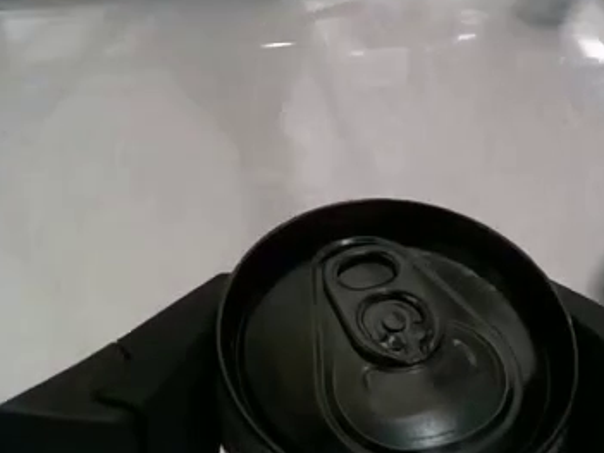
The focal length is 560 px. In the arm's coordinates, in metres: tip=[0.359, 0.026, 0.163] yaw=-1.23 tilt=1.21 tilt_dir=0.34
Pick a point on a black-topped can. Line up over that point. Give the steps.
Black-topped can: pixel (398, 347)
Spot straight below the gripper: (385, 300)
Offset right in the image ≈ 0.000 m
Offset up in the image ≈ -0.021 m
Image right, in the arm's axes = (cos(yaw), sin(yaw)) = (cos(-1.23), sin(-1.23)) = (0.334, -0.942)
Image up, in the arm's axes = (-sin(yaw), cos(yaw)) = (0.942, 0.334)
Move = offset right × image right + offset up × image up = 0.000 × (0.334, -0.942) + (-0.021) × (0.942, 0.334) = (-0.020, -0.007) m
Goal = tip + move = (0.359, 0.026) + (-0.020, -0.007) = (0.339, 0.019) m
Length of the move = √((-0.020)² + (-0.007)²) = 0.021 m
Lined up already (within 0.02 m)? 0.021 ≥ 0.02, so no
